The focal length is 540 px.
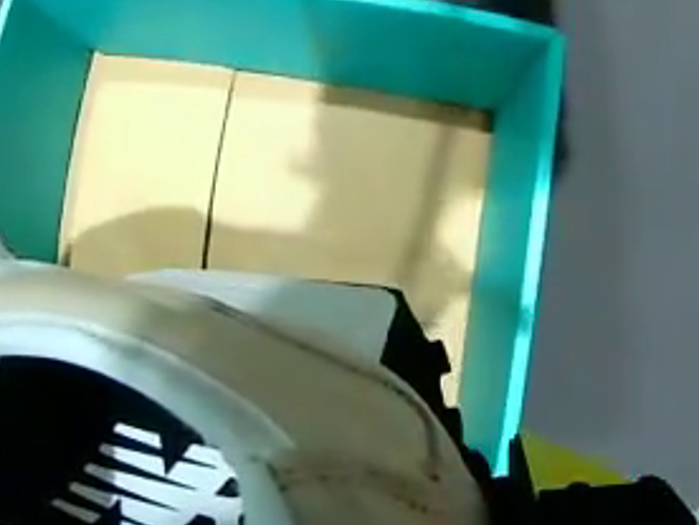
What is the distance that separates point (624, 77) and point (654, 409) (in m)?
0.302

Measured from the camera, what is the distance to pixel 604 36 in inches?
15.77

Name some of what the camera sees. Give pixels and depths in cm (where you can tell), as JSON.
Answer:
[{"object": "empty teal shoebox", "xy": [525, 216], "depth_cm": 28.6}, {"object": "white shoe", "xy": [82, 470]}]

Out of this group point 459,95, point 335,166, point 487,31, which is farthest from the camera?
point 335,166

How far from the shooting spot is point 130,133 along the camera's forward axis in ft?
1.360

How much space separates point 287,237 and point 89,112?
212 mm

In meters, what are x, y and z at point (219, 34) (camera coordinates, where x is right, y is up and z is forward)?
(-0.098, 0.154, 0.345)

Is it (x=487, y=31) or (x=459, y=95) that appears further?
(x=459, y=95)

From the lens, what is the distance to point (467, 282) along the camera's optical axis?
408 millimetres

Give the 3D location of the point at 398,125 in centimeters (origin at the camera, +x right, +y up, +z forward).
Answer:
(3.6, 10.5, 40.3)

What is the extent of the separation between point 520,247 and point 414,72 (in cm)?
14.9

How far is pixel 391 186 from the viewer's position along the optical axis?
0.406 meters

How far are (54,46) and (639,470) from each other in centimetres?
61.8

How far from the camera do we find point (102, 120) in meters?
0.416

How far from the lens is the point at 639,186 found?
0.403 metres

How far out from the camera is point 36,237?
391 millimetres

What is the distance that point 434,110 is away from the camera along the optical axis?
1.317 feet

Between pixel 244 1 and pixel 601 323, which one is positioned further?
pixel 601 323
